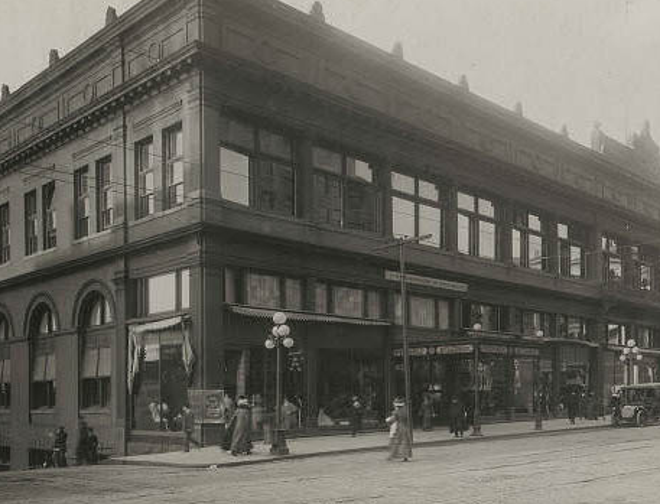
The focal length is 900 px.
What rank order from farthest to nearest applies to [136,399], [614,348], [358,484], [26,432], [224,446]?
1. [614,348]
2. [26,432]
3. [136,399]
4. [224,446]
5. [358,484]

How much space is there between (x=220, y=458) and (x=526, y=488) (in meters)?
11.0

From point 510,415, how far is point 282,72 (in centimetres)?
1950

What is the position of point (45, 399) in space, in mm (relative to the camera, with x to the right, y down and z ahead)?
(-11848, 6143, 37871)

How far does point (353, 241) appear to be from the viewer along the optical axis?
33.8m

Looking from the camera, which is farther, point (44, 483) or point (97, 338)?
point (97, 338)

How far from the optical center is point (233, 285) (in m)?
29.7

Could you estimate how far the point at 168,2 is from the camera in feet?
99.4

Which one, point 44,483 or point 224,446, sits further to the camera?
point 224,446

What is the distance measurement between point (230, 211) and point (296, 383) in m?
6.58

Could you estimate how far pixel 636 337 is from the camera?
54067 millimetres

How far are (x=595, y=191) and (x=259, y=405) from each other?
96.4 ft

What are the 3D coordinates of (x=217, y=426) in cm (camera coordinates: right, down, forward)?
(-354, 551, 2839)

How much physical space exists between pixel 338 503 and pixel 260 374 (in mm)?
16030

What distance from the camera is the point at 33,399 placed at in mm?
38494

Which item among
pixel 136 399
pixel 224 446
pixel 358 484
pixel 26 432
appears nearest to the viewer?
pixel 358 484

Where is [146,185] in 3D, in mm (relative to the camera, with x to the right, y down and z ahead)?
(-6482, -2353, 32006)

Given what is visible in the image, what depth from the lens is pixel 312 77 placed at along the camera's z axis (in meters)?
32.7

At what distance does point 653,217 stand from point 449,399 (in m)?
25.8

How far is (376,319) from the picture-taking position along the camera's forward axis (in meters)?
34.8

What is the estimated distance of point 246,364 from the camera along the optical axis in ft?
97.8

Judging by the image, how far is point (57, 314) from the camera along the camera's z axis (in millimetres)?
36619

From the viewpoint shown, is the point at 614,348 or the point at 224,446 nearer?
the point at 224,446
